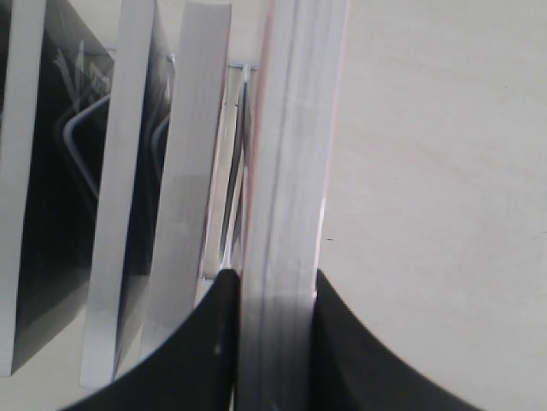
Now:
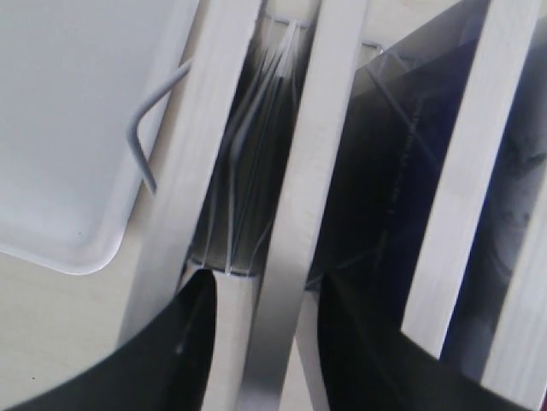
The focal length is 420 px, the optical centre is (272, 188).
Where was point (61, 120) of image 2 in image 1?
out of view
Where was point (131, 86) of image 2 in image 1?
out of view
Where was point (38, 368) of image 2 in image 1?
out of view
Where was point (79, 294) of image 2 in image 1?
out of view
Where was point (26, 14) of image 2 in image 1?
out of view
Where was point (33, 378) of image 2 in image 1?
out of view
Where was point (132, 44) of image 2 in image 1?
out of view
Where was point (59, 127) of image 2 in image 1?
out of view
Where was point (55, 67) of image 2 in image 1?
out of view
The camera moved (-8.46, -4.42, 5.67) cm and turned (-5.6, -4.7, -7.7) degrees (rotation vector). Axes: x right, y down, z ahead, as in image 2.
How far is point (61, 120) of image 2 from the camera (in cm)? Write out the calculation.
Match in image 1: out of view, so can't triangulate
Depth by eye: about 30.5 cm
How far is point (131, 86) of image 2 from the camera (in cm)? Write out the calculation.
Match in image 1: out of view, so can't triangulate
Depth by eye: about 30.3 cm
